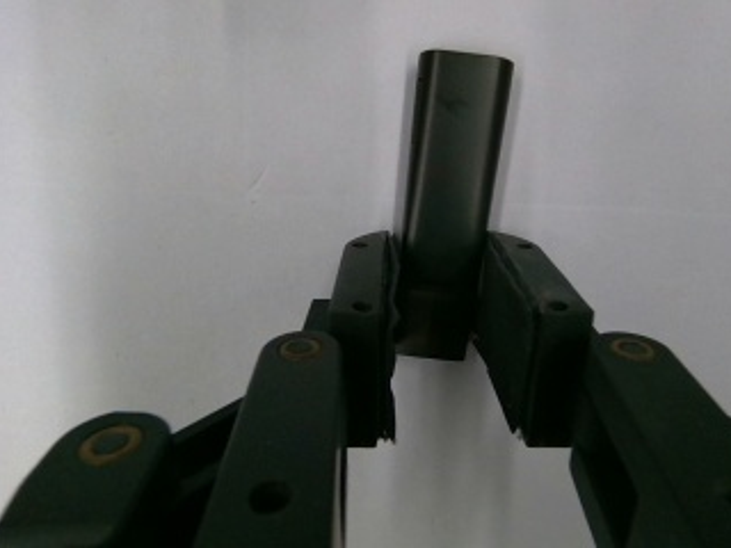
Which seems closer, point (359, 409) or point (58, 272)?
point (359, 409)

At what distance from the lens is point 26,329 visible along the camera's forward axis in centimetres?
11.8

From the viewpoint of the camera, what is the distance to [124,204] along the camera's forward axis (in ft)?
0.37

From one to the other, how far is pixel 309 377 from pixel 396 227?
49 mm

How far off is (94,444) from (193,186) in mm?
64

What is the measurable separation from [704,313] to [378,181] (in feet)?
0.26

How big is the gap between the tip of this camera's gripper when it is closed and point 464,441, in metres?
0.03

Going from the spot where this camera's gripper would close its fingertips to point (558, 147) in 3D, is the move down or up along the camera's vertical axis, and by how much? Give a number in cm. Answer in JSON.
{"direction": "up", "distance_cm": 3.5}

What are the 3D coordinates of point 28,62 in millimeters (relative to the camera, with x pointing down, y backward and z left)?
(-44, -108, 69)

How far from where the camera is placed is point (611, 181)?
0.10 meters

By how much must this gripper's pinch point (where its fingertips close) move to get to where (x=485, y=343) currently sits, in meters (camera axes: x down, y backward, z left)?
(0.006, 0.018, -0.005)

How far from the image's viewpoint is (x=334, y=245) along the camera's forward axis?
11.0cm

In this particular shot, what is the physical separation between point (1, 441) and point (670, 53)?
17.4cm

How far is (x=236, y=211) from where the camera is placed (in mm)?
110

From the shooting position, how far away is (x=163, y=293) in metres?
0.11

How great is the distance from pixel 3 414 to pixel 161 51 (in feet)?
0.30

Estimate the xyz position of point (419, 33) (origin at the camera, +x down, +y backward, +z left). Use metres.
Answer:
(-0.050, -0.101, -0.011)

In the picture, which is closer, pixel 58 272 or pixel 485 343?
pixel 485 343

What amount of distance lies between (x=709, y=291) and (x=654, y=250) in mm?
16

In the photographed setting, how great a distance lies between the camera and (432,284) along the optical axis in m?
0.09

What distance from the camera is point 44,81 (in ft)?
0.35

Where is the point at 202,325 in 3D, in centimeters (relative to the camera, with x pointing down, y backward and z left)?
(1.2, -11.5, 3.7)

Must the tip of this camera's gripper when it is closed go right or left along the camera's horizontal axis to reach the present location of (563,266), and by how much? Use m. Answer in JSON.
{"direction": "right", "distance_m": 0.025}

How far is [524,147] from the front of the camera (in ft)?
0.34

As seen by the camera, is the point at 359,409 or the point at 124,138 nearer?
the point at 359,409
